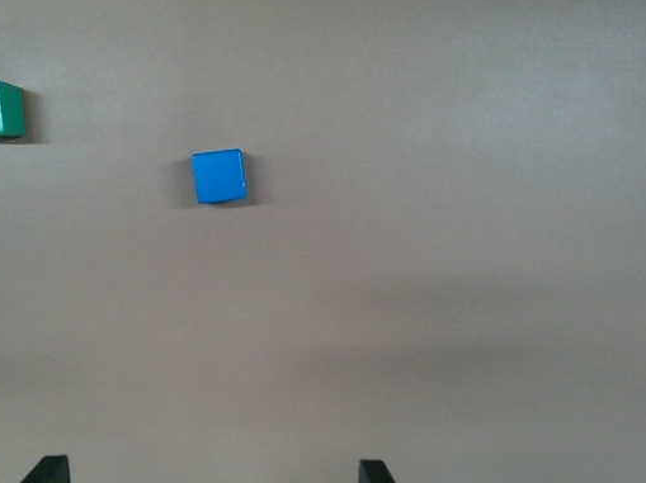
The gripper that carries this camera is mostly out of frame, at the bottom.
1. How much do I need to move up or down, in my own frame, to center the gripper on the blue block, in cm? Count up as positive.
13.6
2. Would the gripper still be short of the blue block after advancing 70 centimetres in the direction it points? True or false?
False
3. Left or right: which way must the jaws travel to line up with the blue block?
left
